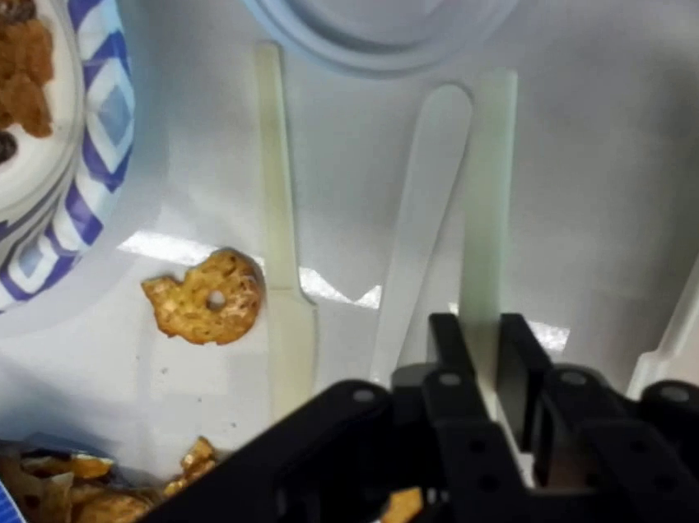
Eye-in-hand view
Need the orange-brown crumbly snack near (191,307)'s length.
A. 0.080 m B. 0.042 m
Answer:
B. 0.042 m
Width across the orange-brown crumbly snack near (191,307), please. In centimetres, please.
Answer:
3.0 cm
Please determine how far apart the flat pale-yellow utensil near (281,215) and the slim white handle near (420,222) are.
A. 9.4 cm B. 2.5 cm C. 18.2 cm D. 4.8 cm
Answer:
D. 4.8 cm
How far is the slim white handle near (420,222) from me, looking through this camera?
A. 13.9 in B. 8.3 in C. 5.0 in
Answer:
B. 8.3 in
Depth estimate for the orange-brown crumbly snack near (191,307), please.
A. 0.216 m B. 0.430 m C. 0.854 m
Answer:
A. 0.216 m
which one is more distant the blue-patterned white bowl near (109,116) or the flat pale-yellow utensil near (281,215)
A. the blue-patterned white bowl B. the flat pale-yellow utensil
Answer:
B. the flat pale-yellow utensil
